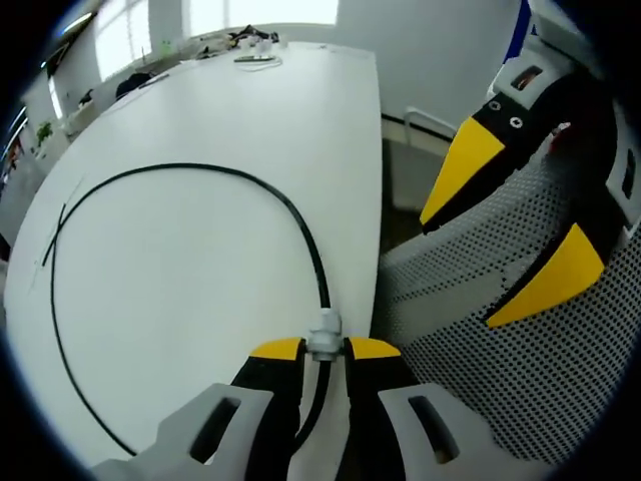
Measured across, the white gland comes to two centimetres.
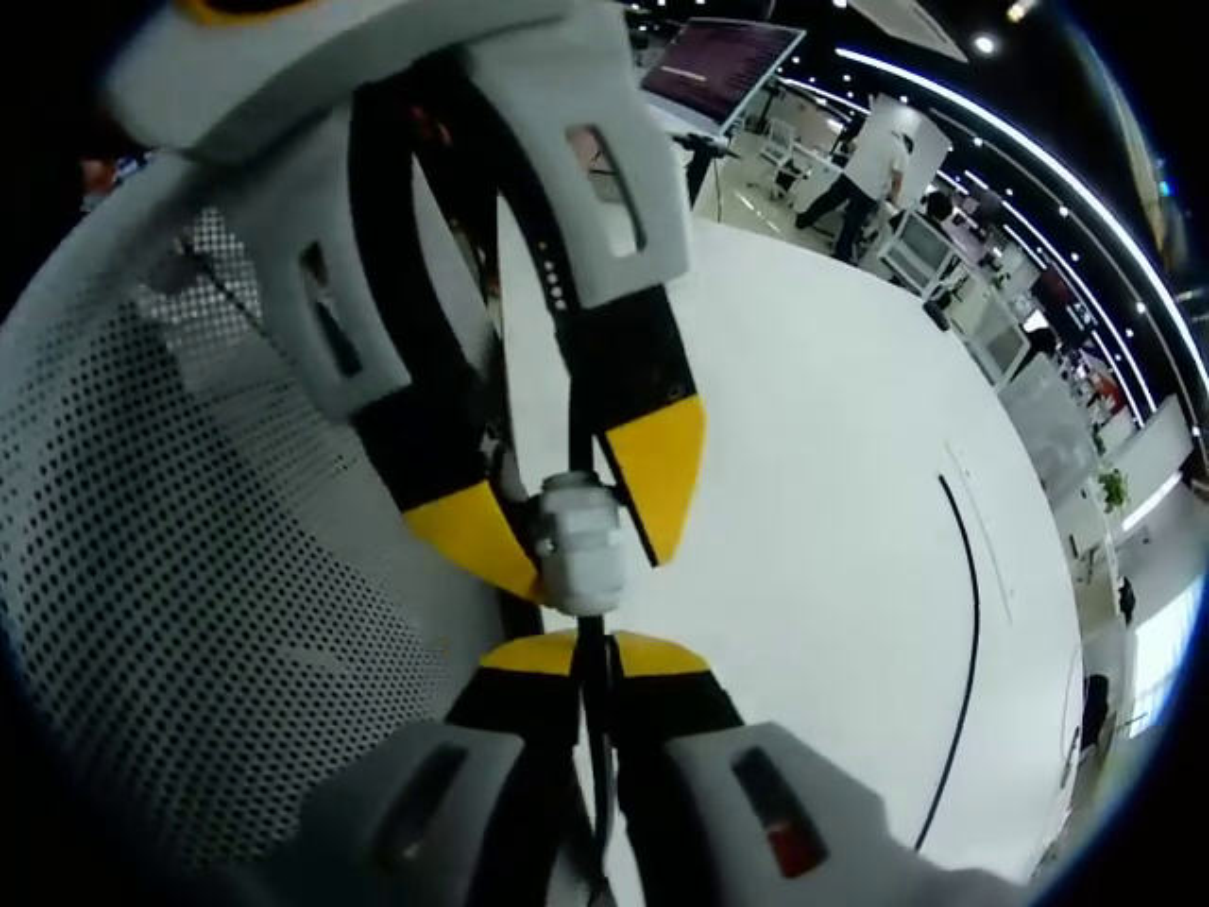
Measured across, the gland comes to two centimetres.
